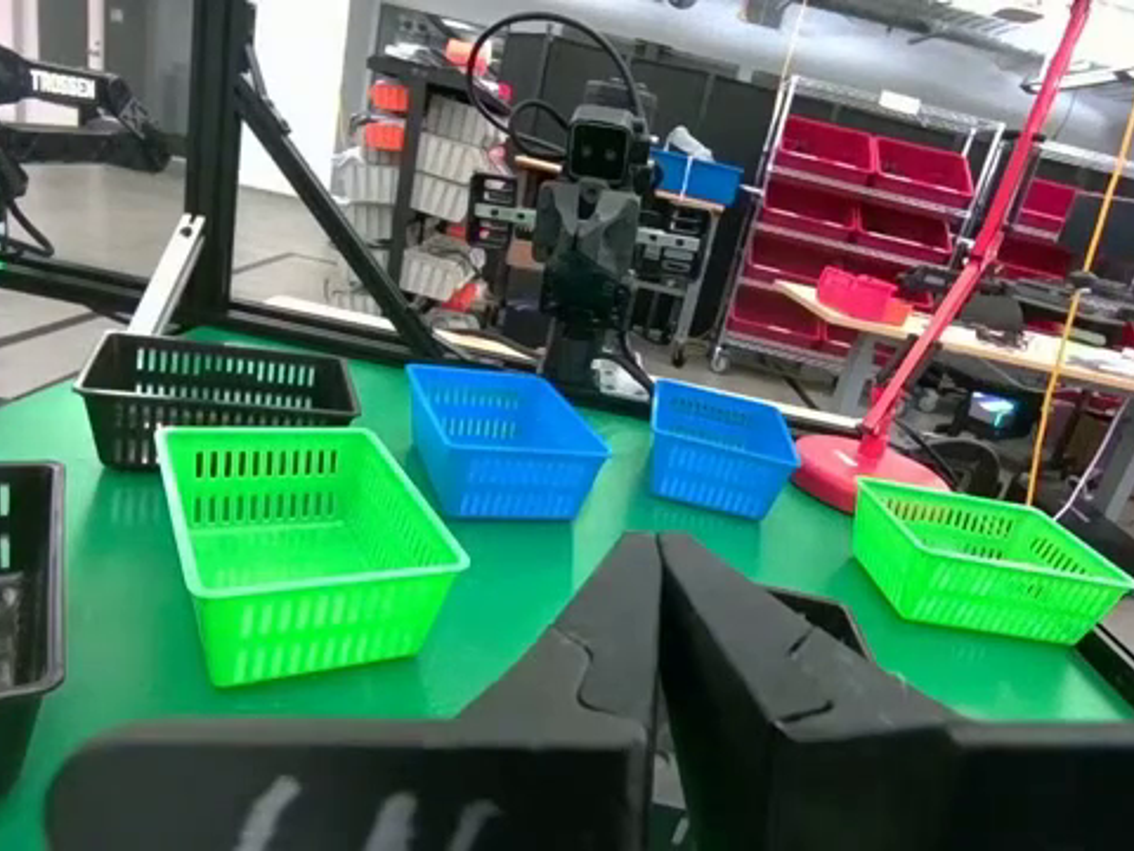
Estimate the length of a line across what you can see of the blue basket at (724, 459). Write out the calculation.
True size ~ 10.3 cm
Opposite edges: (654, 435), (792, 470)
Size in pixels = sqrt((792 - 654)**2 + (470 - 435)**2) = 142 px
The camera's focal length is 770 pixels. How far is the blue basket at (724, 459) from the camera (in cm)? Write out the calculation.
Distance = focal length * true size / size in pixels = 770 * 10.3 / 142 = 55.9 cm
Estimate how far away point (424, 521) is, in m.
0.367
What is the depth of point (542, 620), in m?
0.404
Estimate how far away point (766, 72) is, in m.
4.389
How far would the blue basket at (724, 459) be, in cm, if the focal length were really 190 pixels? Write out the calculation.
Distance = focal length * true size / size in pixels = 190 * 10.3 / 142 = 13.8 cm
